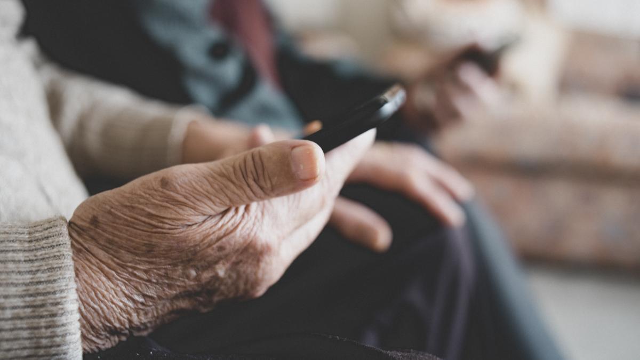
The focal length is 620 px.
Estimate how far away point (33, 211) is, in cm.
34.8
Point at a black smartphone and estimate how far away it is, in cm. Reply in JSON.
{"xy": [359, 119], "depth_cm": 32.8}
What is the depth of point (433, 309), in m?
0.472
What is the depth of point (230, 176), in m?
0.318
